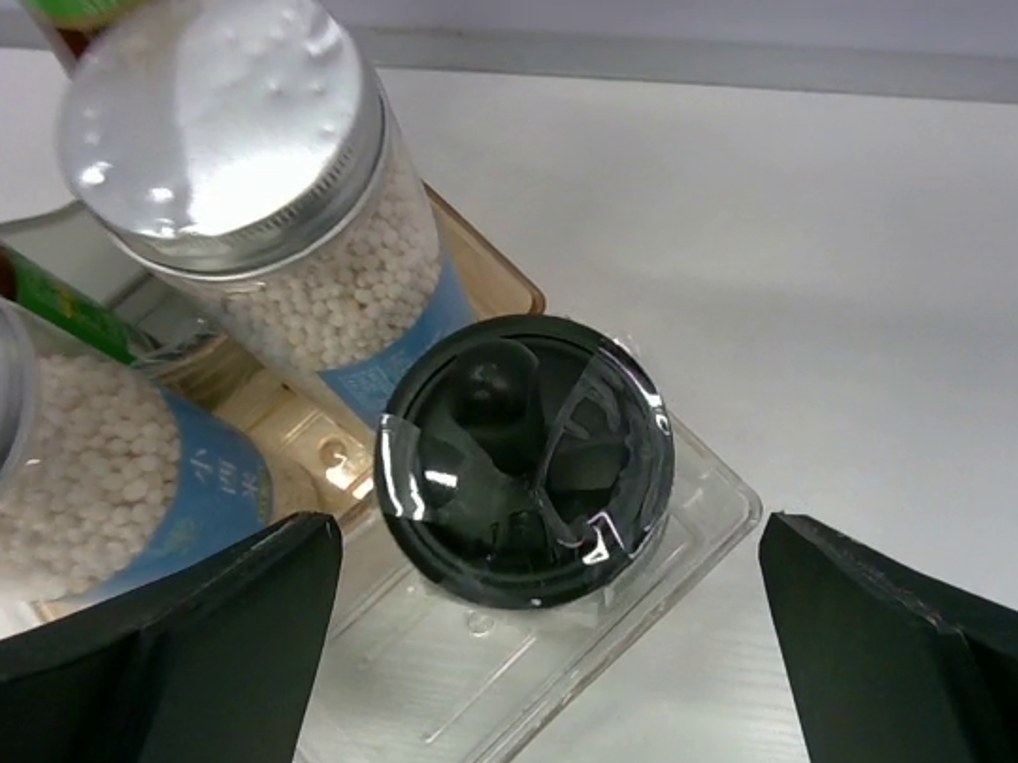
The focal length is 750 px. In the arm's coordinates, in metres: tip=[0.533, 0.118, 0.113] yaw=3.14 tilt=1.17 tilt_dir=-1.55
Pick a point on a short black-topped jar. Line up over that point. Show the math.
Short black-topped jar: at (525, 439)
Where the gripper would land: (546, 530)
Gap right in the image ≈ -0.001 m
Gap up in the image ≈ 0.011 m
Image right, in the arm's axes = (cos(yaw), sin(yaw)) = (cos(3.14), sin(3.14)) = (-1.000, 0.002)
Image up, in the arm's axes = (-sin(yaw), cos(yaw)) = (-0.002, -1.000)
Move = gap right * image right + gap up * image up = -0.001 * (-1.000, 0.002) + 0.011 * (-0.002, -1.000) = (0.001, -0.011) m
Target = tip + move = (0.533, 0.118) + (0.001, -0.011) = (0.534, 0.107) m
Length of the move = sqrt(0.001^2 + (-0.011)^2) = 0.011 m
Already lined up (within 0.02 m)? 0.011 < 0.02, so yes
